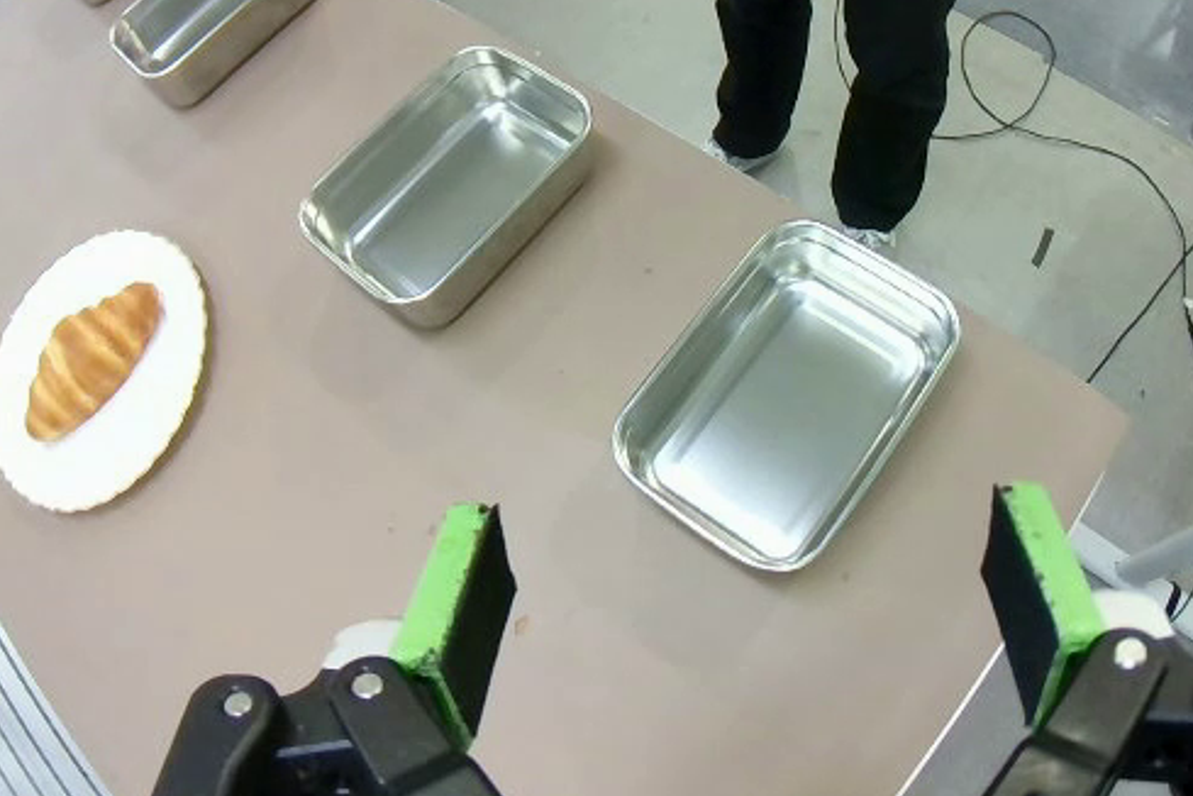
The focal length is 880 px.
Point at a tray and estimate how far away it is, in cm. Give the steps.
Pixel: (774, 413)
Edges: (694, 323), (886, 460)
Apparent span = √((886 - 694)² + (460 - 323)²) = 236 px
Actual span ≈ 13.1 cm
Depth = focal length × actual span / apparent span = 880 × 13.1 / 236 = 48.8 cm
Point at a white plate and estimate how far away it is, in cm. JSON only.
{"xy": [84, 470], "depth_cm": 49.2}
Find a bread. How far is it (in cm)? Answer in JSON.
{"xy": [96, 347], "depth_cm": 51.9}
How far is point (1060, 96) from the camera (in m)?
1.747
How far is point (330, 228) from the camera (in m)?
0.557
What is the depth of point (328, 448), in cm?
51.2
